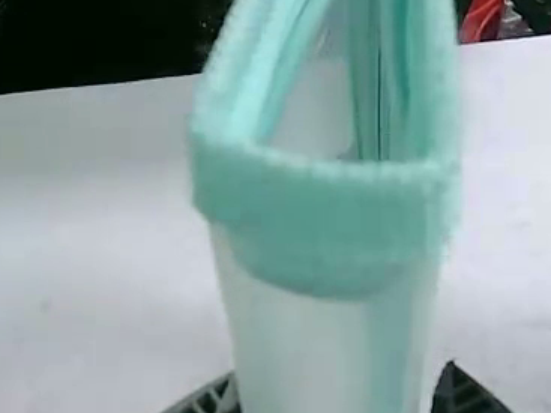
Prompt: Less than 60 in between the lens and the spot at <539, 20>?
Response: No

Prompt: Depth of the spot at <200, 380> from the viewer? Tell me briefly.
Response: Approximately 12.4 in.

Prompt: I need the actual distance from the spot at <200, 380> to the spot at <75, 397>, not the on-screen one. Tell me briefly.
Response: Roughly 2.3 in.

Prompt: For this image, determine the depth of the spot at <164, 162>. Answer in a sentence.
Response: It's roughly 17.4 in from the lens.

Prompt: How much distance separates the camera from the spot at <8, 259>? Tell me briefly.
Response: 14.9 in.

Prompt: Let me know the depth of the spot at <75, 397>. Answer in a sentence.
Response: Its depth is about 12.2 in.

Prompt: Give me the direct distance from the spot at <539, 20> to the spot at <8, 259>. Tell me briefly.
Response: Looks like 80.2 in.

